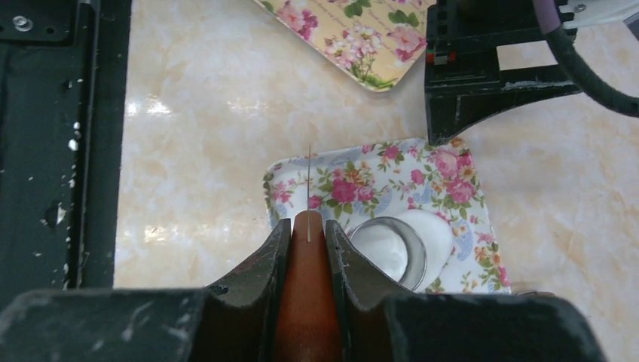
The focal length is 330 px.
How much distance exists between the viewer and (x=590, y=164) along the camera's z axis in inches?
14.70

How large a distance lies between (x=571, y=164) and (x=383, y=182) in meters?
0.229

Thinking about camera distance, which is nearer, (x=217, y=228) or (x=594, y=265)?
(x=217, y=228)

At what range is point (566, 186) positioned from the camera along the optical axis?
0.363m

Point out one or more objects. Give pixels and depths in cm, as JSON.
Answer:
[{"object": "scraper", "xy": [307, 264], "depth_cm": 10.2}, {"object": "tray", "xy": [354, 182], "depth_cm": 32.4}, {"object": "wrapper", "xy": [441, 227], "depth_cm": 31.7}]

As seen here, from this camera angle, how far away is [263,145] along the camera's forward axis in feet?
1.045

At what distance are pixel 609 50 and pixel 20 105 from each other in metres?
0.658

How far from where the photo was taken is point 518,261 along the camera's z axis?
335 mm

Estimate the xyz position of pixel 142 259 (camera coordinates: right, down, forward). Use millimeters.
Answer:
(-154, 66, 281)

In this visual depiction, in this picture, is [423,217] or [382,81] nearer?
[423,217]

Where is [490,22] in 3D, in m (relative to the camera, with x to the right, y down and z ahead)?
(0.119, -0.112, 0.224)

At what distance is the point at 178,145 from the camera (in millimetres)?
306

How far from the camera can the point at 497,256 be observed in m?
0.330

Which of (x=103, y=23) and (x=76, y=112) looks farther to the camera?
(x=103, y=23)

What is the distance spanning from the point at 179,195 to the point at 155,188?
22 millimetres

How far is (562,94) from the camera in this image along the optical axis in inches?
8.55

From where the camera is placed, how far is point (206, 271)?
287mm

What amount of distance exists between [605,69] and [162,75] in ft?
1.718
